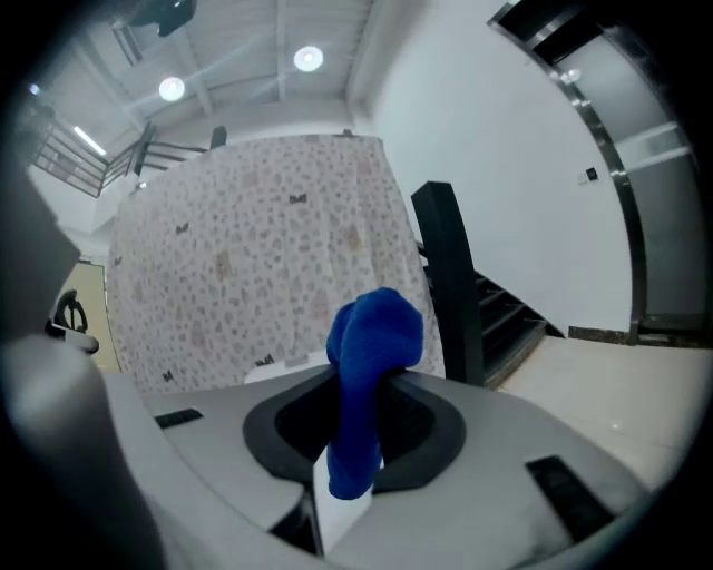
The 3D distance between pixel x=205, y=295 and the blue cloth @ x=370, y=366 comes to 84 centimetres.
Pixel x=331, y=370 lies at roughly 9 centimetres from the camera.
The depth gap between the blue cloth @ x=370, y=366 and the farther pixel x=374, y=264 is 72 centimetres.
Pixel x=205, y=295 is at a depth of 59 centimetres.
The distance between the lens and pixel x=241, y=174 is 64 centimetres.
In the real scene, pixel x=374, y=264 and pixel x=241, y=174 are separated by 81 centimetres, point to point.
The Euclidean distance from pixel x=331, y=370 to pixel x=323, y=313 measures 66 centimetres.
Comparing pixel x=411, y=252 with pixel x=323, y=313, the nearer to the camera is pixel x=323, y=313.
